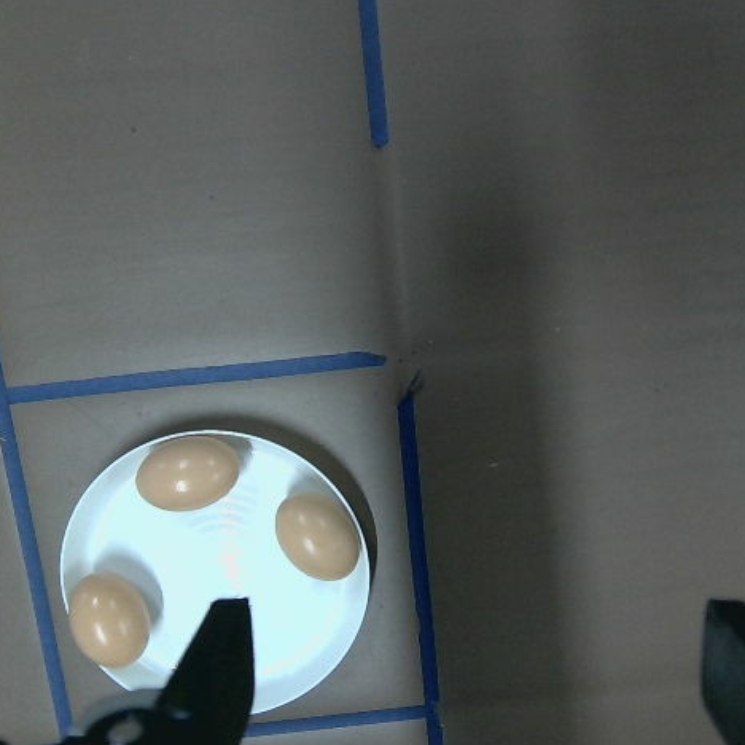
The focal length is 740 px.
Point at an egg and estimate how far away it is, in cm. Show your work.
Position in the image: (193, 470)
Endpoints: (137, 472), (239, 472)
Apparent size = 239 - 137 = 102 px
Actual size ~ 5.7 cm
Depth = focal length * actual size / apparent size = 740 * 5.7 / 102 = 41.4 cm
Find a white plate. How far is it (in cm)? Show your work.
Position in the image: (185, 561)
Endpoints: (63, 538), (367, 595)
Apparent size = sqrt((367 - 63)**2 + (595 - 538)**2) = 309 px
Actual size ~ 18.2 cm
Depth = focal length * actual size / apparent size = 740 * 18.2 / 309 = 43.6 cm
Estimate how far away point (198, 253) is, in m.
0.418
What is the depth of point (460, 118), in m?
0.408
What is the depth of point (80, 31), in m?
0.395
